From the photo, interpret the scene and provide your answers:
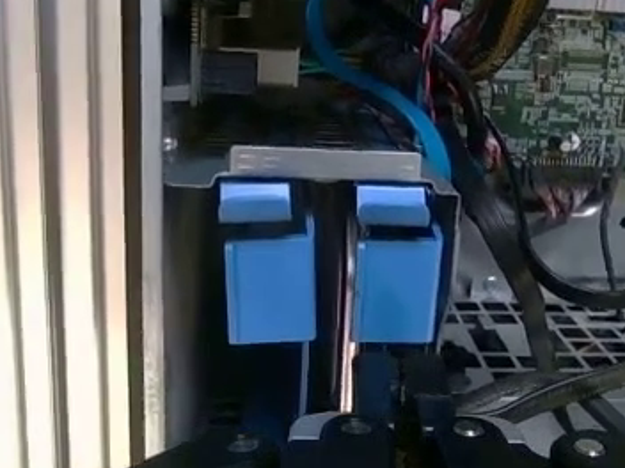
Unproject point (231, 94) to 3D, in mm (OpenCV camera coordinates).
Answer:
(-20, -35, 176)

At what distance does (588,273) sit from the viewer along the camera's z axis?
0.327 metres

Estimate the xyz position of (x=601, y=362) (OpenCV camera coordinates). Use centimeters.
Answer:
(11.1, 4.9, 27.0)

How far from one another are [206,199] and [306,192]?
0.024 metres

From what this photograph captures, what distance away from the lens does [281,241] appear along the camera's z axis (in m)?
0.166

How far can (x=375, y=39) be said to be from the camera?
22.3 cm

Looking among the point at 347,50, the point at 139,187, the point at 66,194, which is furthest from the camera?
the point at 66,194

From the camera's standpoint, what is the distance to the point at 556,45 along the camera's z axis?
28.3 cm

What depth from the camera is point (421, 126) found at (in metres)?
0.204

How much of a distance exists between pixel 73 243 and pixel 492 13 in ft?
0.709

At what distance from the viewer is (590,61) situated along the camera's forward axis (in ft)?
0.938

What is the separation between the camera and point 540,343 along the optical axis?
0.753ft

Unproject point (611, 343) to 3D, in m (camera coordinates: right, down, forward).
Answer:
(0.122, 0.045, 0.287)

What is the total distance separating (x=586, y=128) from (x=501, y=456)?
223 mm

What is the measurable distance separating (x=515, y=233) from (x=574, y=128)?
10.8 centimetres

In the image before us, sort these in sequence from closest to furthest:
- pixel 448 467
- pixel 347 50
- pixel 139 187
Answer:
1. pixel 448 467
2. pixel 139 187
3. pixel 347 50

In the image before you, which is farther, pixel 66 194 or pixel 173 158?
pixel 66 194

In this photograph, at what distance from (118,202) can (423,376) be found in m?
0.215

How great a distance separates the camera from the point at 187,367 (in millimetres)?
218

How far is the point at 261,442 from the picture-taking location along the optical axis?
11.4 cm

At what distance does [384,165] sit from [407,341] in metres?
0.044

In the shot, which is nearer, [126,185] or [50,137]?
[126,185]

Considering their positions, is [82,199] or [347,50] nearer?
[347,50]
